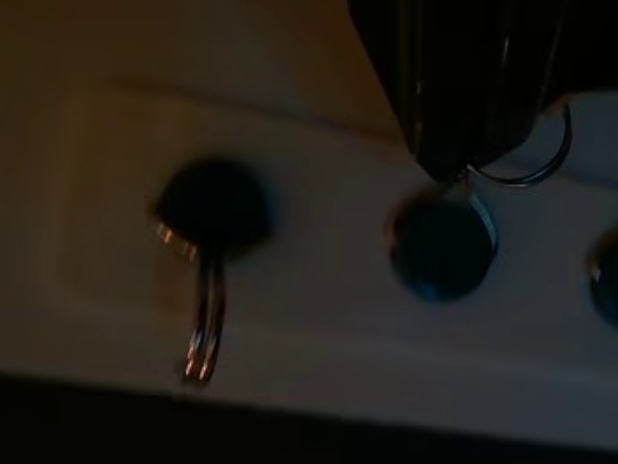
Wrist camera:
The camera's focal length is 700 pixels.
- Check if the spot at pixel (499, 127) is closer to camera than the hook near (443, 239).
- Yes.
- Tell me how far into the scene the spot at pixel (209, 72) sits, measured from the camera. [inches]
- Roughly 5.3 inches.
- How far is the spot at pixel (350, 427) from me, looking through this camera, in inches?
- Roughly 6.2 inches.
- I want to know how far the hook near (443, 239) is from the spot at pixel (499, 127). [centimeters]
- Roughly 5.8 centimeters.
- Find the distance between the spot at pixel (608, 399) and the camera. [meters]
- Roughly 0.157 meters.
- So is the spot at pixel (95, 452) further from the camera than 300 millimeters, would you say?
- No.
